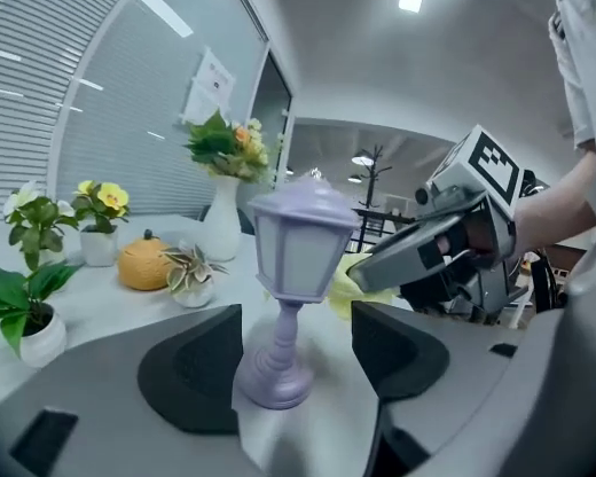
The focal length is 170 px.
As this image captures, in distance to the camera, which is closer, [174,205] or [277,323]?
[277,323]

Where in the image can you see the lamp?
[302,247]

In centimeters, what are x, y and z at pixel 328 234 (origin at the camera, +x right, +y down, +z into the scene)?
(1.7, -0.2, 9.3)

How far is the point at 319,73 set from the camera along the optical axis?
1886 mm

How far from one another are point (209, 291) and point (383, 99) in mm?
2841

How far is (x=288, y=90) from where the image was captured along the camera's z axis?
179.1 centimetres

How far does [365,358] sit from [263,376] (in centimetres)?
10.5

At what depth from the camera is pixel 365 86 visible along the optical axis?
179.8 cm

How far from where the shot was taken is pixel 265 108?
1616 millimetres

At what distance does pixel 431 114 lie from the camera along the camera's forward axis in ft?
5.468

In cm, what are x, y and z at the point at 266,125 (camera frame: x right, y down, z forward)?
(-37.6, -131.9, 175.4)

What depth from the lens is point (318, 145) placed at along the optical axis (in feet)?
10.310

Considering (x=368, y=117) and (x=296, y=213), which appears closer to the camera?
(x=296, y=213)

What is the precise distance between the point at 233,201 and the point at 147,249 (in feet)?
0.740

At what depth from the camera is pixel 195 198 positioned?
954 millimetres

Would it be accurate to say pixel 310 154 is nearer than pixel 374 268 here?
No

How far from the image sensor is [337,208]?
0.096m

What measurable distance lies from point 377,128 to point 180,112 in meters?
2.362
